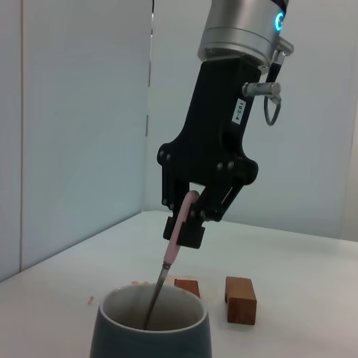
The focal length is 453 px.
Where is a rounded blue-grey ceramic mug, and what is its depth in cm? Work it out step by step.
Pixel: (151, 332)
Edge pixels: (95, 320), (209, 320)
Apparent size = 209 - 95 = 114 px
Actual size ≈ 7.9 cm
Depth = focal length * actual size / apparent size = 453 * 7.9 / 114 = 31.4 cm
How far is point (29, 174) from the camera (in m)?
0.618
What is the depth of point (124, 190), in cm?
91.4
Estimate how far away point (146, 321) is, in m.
0.356
